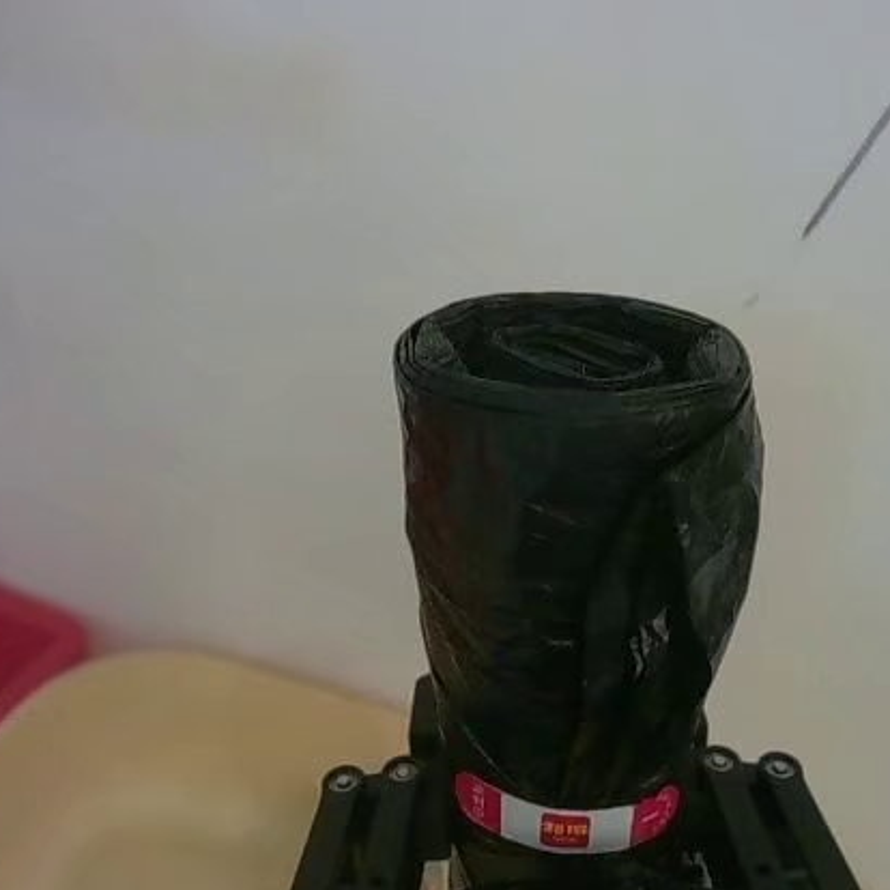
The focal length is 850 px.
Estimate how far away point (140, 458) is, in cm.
33.0
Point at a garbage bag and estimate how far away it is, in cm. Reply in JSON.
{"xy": [583, 435], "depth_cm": 9.3}
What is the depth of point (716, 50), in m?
0.234
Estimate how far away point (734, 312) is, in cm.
26.9
